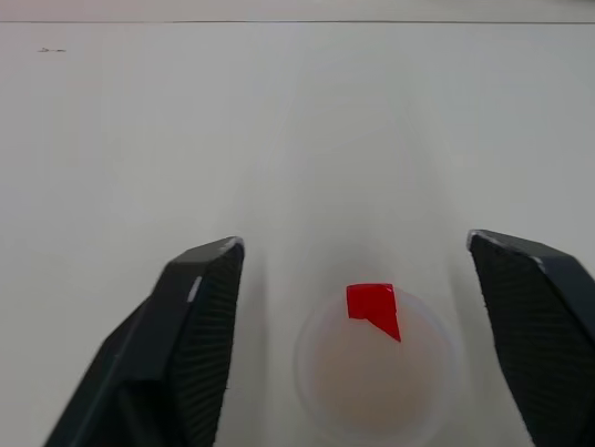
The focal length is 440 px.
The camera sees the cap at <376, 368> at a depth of 10.5 centimeters.
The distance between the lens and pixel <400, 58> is 19.3 centimeters.
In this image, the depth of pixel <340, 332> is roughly 11.2 centimeters.
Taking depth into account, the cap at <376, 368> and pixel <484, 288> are 3.2 centimeters apart.
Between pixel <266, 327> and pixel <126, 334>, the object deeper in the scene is pixel <266, 327>.
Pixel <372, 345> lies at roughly 10.9 centimeters from the camera.
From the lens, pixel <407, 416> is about 9.7 centimeters away.
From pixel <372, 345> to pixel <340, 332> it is 0.9 centimeters.
